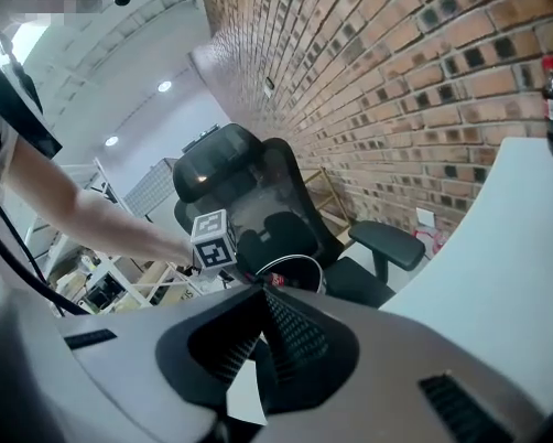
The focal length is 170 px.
> So how far is point (x=267, y=291) from point (x=279, y=323)?
Options: 20 mm | 128 mm | 69 mm | 37 mm
20 mm
> Check if point (x=339, y=122) is closer to camera than point (x=237, y=61).
Options: No | Yes
Yes
> What's the additional depth of point (x=227, y=235) compared with point (x=279, y=323)?
Options: 289 mm | 172 mm
172 mm
> How much distance separates the camera from point (x=345, y=54)?
Options: 766 mm | 427 mm
427 mm
> how far is point (x=237, y=61) from point (x=339, y=122) in real life
Options: 1080 mm | 2040 mm
1080 mm
> How far away does point (x=267, y=291) sit from the point where this was shot?
Options: 36 mm | 60 mm | 100 mm
100 mm
> please estimate depth for point (x=286, y=110)
Options: 311 mm | 2189 mm | 596 mm | 1142 mm
1142 mm
